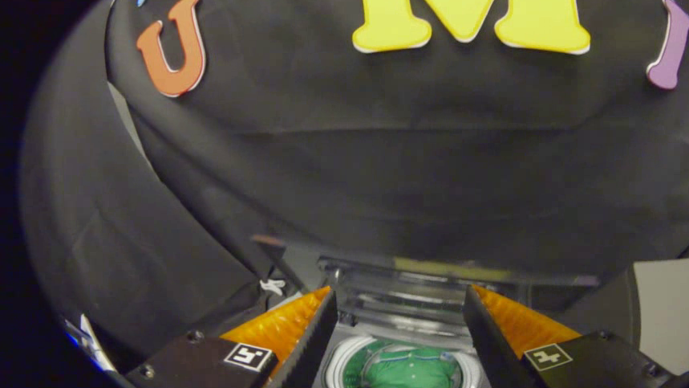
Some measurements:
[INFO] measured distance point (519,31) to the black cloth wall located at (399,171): 0.394 meters.
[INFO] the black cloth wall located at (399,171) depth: 0.539 meters.
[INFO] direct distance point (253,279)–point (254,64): 1.074 meters.
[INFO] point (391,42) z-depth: 0.319 meters.
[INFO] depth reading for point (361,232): 0.791 meters.
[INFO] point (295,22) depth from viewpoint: 0.331 meters.
